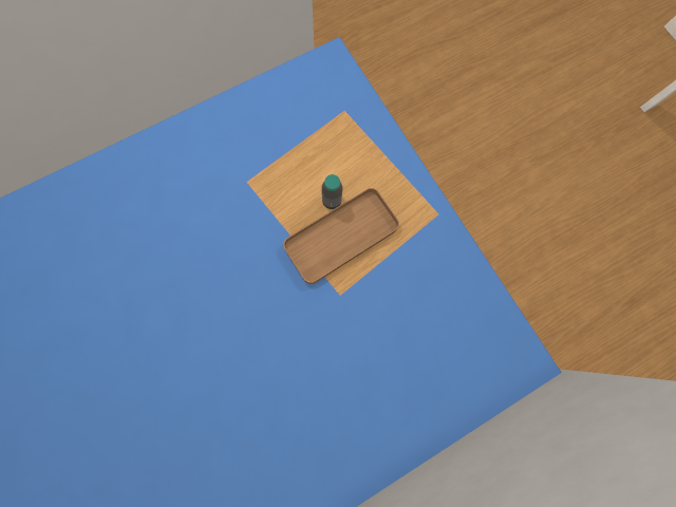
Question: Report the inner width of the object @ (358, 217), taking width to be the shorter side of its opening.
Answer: 10.4 centimeters

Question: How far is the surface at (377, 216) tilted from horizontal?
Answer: 0 degrees

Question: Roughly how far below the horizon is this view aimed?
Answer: 77 degrees

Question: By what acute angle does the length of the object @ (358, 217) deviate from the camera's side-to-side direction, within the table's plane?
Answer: 33 degrees

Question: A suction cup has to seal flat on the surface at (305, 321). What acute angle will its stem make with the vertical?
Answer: 0 degrees

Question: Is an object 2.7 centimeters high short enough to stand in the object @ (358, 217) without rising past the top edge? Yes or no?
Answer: no

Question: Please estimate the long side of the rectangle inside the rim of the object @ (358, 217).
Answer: 23.0 centimeters

